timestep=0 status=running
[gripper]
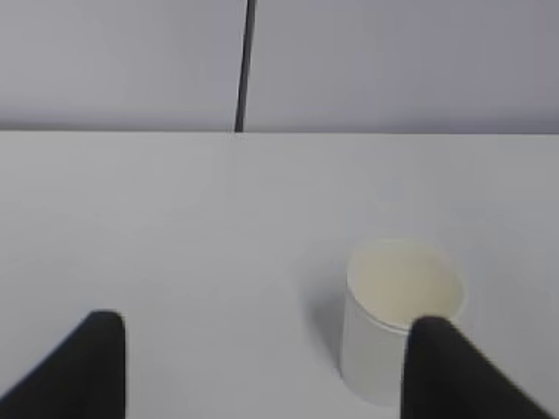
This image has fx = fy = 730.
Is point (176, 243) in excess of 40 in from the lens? No
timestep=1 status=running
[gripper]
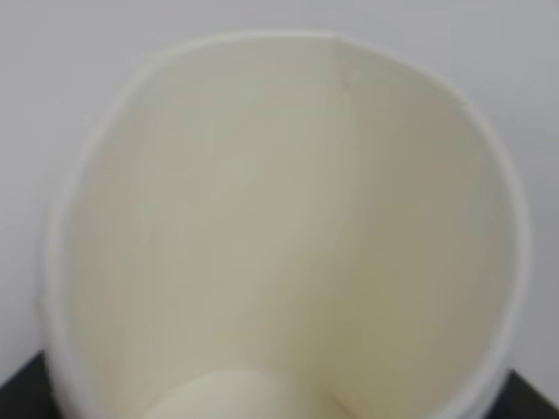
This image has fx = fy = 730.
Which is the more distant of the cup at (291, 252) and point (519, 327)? Point (519, 327)
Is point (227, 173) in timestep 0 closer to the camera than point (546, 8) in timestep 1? No
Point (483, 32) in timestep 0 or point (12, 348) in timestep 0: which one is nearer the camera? Point (12, 348) in timestep 0
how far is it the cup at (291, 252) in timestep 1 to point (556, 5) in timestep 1 10.0 in
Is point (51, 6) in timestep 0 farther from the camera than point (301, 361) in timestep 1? Yes
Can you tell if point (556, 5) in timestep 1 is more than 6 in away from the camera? Yes
